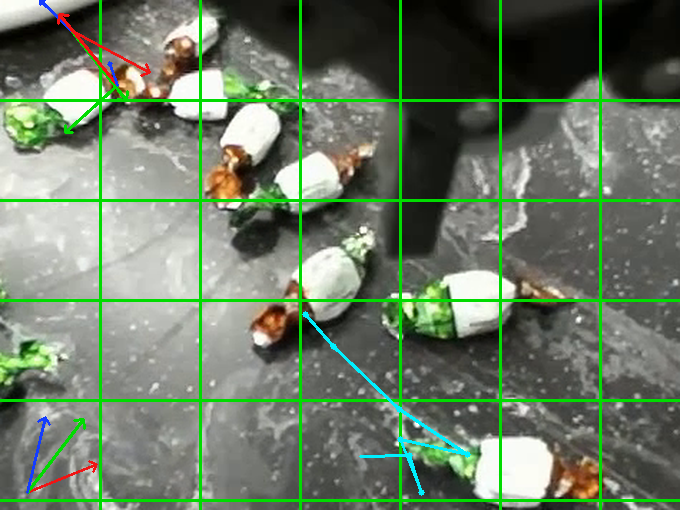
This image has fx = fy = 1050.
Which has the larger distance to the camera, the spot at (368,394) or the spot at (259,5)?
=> the spot at (368,394)
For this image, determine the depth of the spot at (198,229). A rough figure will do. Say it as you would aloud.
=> sixteen inches
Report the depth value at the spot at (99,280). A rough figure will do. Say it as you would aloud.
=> fifteen inches
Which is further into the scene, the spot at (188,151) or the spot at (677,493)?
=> the spot at (188,151)
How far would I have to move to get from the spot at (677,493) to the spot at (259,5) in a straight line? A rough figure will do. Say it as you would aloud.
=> eleven inches
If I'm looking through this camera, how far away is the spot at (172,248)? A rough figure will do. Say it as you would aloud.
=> fifteen inches
